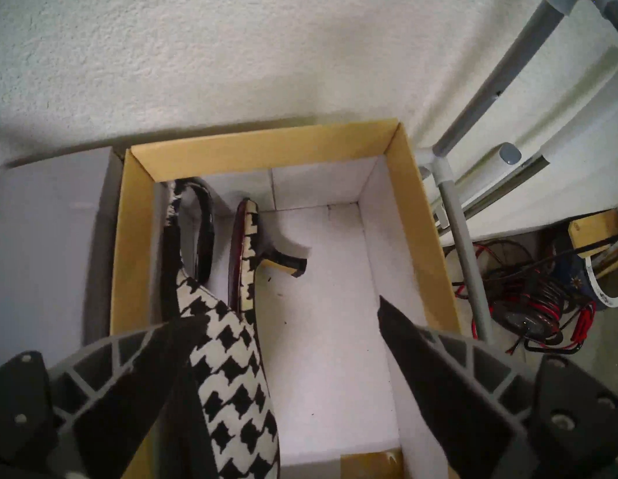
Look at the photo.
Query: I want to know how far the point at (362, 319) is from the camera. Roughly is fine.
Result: ~21 centimetres
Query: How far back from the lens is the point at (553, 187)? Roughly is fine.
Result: ~52 centimetres
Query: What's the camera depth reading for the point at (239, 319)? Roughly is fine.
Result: ~14 centimetres
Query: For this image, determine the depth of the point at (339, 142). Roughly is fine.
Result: ~15 centimetres
